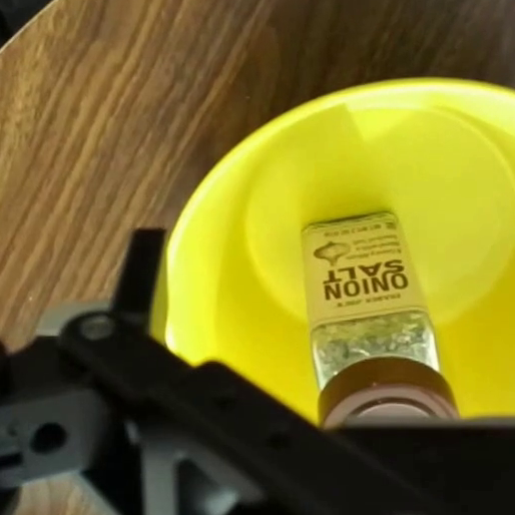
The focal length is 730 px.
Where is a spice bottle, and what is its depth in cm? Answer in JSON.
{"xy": [374, 347], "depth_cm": 24.2}
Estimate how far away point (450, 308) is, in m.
0.34
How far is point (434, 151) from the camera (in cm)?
30.3
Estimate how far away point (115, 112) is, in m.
0.31
